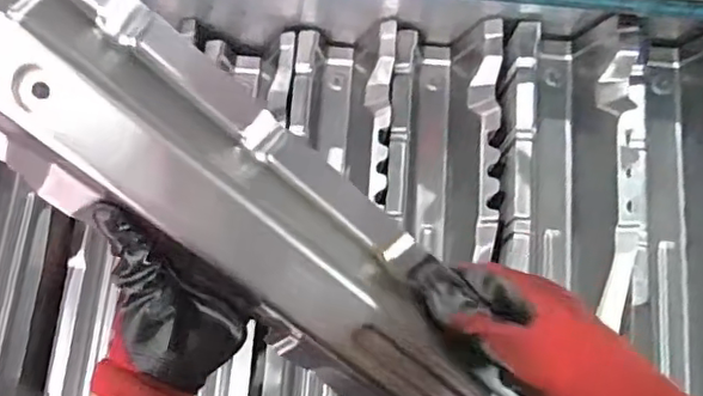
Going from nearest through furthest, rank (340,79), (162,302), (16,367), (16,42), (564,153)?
(16,42)
(162,302)
(16,367)
(564,153)
(340,79)

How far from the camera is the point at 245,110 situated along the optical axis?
0.351 metres

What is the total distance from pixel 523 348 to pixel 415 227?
483mm

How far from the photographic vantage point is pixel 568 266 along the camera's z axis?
2.663 feet

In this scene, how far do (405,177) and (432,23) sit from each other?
0.729ft

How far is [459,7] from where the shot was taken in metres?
0.923

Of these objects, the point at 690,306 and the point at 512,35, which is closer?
the point at 690,306

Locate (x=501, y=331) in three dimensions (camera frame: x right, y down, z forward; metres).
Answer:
(0.083, 0.076, 0.379)

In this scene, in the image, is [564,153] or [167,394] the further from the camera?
[564,153]

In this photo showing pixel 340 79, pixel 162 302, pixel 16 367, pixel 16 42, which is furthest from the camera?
pixel 340 79

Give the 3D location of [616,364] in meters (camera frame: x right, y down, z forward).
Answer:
(0.136, 0.087, 0.357)

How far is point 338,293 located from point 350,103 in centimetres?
58.1

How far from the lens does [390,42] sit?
0.884 m

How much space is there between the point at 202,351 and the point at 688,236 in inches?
24.84

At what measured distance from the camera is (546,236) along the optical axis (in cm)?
83.0

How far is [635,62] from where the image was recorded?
2.756 ft

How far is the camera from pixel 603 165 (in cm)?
80.6

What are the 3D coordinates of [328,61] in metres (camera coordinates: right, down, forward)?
(-0.036, -0.185, 0.938)

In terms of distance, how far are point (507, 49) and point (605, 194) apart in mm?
222

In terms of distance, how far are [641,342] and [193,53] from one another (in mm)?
617

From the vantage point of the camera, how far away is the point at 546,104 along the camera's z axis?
35.01 inches

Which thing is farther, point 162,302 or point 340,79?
point 340,79

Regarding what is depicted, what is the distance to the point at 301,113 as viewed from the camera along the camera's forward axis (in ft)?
2.921
